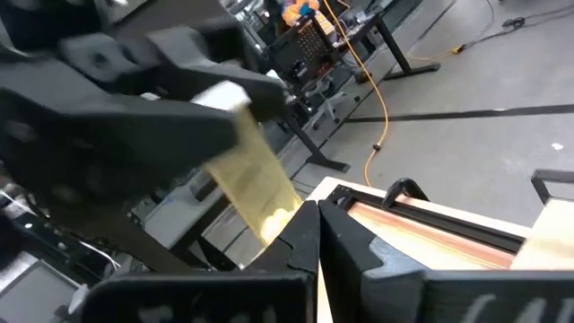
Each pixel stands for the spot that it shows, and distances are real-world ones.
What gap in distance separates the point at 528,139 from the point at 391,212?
1461mm

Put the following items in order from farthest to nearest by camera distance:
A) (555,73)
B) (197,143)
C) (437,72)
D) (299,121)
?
(299,121), (437,72), (555,73), (197,143)

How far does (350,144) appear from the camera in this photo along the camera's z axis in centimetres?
281.9

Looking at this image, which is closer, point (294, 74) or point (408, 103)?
point (294, 74)

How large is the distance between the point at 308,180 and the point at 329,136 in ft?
2.26

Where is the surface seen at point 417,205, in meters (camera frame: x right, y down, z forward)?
(0.225, 0.080, 0.524)

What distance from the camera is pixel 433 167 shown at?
1.86 metres

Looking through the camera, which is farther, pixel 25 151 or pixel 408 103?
pixel 408 103

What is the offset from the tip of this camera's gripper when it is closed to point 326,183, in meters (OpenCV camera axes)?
(0.081, 0.042, 0.696)

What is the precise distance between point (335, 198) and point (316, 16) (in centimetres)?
202.1

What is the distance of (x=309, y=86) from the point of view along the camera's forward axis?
237.3cm

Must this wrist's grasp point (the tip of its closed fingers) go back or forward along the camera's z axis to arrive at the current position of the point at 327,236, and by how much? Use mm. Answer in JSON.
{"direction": "back", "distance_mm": 25}

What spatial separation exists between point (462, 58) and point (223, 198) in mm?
2654

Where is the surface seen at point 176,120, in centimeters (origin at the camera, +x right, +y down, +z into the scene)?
(-4.0, -1.4, 9.9)

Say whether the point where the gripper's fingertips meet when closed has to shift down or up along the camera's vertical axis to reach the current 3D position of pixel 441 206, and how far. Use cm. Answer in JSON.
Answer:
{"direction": "down", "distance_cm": 5.9}

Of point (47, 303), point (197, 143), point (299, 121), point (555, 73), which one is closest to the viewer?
point (197, 143)

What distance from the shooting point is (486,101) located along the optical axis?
6.525 ft

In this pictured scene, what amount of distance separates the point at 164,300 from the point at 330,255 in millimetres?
55

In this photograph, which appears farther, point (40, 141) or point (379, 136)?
point (379, 136)

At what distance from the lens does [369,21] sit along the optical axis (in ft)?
8.38

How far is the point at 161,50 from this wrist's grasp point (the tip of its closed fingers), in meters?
0.10

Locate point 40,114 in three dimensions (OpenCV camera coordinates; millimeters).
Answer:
(-86, -16, 99)

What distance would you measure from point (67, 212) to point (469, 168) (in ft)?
6.23

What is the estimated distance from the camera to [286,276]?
3.5 centimetres

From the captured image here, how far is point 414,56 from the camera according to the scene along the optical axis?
3318 mm

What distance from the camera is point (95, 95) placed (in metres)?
0.11

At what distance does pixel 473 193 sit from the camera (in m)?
1.51
